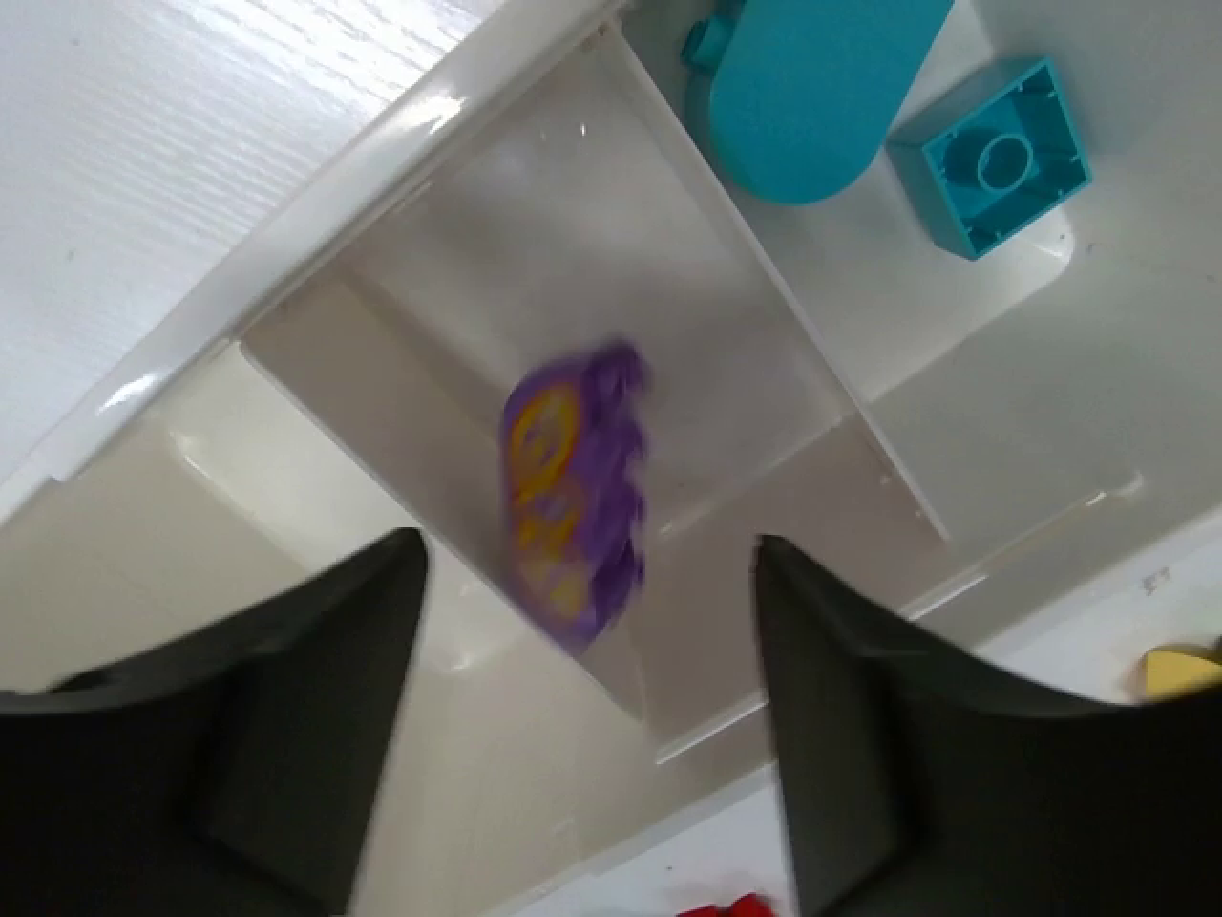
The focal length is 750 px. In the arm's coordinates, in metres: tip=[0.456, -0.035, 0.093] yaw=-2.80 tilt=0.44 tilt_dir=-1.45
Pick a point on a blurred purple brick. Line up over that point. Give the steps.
Blurred purple brick: pixel (569, 488)
Where the gripper would land: (575, 498)
Gap right in the picture ≈ -0.001 m
Gap up in the picture ≈ 0.001 m
Picture right, in the arm's axes = (cos(yaw), sin(yaw)) = (cos(-2.80), sin(-2.80)) = (-0.942, -0.335)
Picture up, in the arm's axes = (-sin(yaw), cos(yaw)) = (0.335, -0.942)
Move = gap right * picture right + gap up * picture up = -0.001 * (-0.942, -0.335) + 0.001 * (0.335, -0.942) = (0.001, -0.001) m
Target = tip + move = (0.456, -0.035) + (0.001, -0.001) = (0.457, -0.036) m
Distance to move = sqrt(0.001^2 + (-0.001)^2) = 0.001 m
Lined up to begin with (within 0.02 m)? 0.001 < 0.02, so yes
